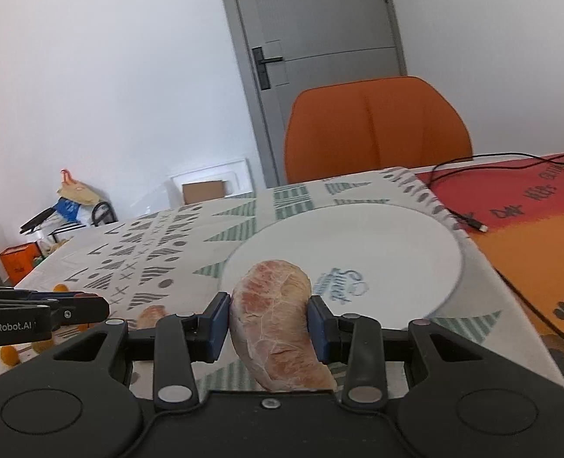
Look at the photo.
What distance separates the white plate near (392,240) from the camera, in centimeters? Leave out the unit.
31.0

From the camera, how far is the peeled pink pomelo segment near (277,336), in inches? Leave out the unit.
4.5

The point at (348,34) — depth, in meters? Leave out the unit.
1.475

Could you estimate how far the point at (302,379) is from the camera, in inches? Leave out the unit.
4.3

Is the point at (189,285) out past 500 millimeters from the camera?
No

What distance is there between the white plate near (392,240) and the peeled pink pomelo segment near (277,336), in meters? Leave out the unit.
0.227

